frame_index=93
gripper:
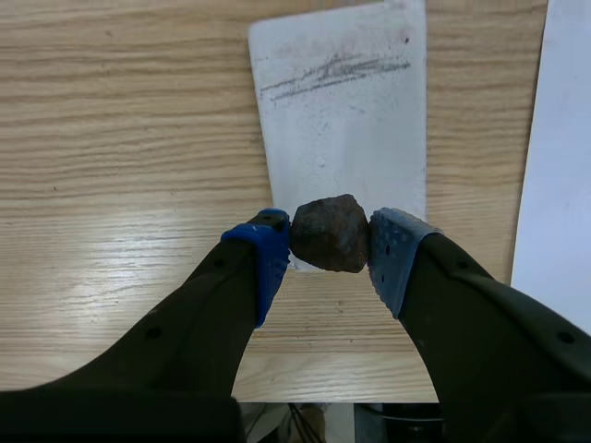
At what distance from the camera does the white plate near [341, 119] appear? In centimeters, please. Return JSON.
{"value_cm": 13.4}
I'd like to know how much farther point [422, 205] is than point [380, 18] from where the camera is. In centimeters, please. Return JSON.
{"value_cm": 2.4}
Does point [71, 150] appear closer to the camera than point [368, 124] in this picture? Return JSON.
{"value": false}
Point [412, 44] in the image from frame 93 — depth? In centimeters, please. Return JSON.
{"value_cm": 12.3}
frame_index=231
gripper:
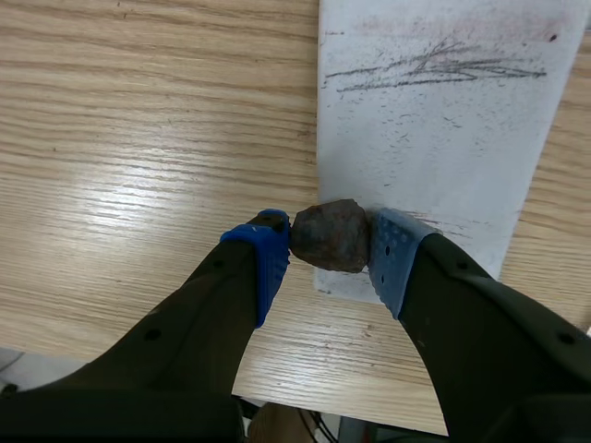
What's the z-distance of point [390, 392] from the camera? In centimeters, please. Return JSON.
{"value_cm": 17.5}
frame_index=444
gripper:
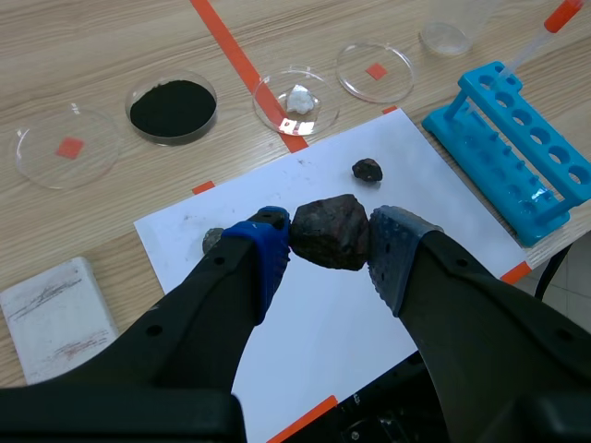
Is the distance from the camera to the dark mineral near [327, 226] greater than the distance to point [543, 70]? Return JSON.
{"value": false}
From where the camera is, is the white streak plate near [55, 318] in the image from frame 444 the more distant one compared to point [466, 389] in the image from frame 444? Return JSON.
{"value": true}
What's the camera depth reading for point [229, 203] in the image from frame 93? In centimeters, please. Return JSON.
{"value_cm": 16.6}
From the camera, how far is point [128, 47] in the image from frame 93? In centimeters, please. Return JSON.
{"value_cm": 14.5}
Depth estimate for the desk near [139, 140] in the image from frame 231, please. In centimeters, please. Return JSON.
{"value_cm": 13.3}
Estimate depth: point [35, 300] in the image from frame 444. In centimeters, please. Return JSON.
{"value_cm": 26.2}
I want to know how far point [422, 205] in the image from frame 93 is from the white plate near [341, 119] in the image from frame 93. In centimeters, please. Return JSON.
{"value_cm": 4.7}
